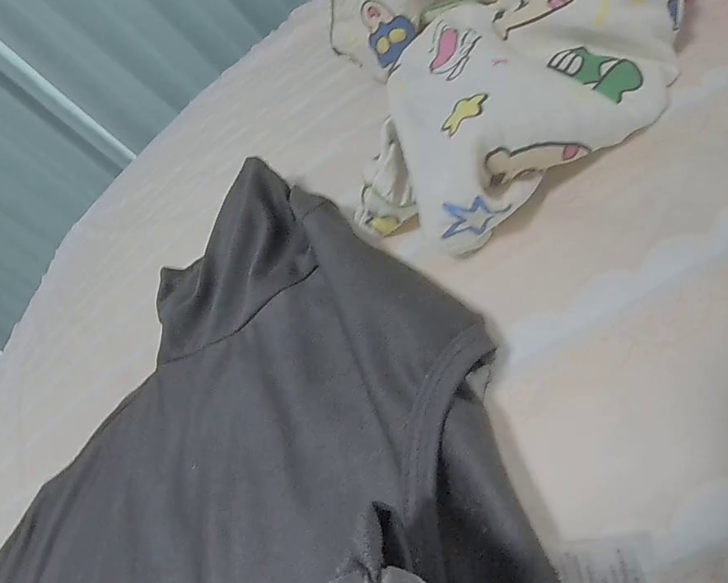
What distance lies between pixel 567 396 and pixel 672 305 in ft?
0.153

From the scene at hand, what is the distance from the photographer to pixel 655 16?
0.165 m

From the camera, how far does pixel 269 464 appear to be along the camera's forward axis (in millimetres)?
176

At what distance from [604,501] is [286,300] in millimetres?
180

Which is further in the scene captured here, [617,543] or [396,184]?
[396,184]

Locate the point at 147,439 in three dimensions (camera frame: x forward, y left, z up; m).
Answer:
(0.247, 0.141, -0.092)

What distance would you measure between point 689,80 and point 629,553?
21.1cm

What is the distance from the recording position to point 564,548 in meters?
0.099

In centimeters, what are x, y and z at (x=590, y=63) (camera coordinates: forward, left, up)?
(18.5, -10.9, 11.4)

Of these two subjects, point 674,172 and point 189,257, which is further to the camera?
point 189,257

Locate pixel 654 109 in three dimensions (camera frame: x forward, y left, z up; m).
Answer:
(0.166, -0.130, 0.086)

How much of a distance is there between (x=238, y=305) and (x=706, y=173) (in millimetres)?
246

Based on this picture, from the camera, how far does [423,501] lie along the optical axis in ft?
0.379

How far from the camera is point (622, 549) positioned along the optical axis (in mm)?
91

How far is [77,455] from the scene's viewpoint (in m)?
0.316

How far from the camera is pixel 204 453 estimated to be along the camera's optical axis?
0.205 meters

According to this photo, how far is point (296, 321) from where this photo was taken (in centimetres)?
21.9

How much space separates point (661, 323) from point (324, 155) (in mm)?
269

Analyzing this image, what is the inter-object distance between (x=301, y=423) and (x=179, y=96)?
1603 mm

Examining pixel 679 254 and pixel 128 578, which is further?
pixel 128 578

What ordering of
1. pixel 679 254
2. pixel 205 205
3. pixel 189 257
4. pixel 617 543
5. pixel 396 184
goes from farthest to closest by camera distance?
pixel 205 205 > pixel 189 257 > pixel 396 184 > pixel 679 254 > pixel 617 543

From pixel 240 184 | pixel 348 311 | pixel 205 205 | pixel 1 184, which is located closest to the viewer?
pixel 348 311

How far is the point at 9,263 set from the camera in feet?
5.562
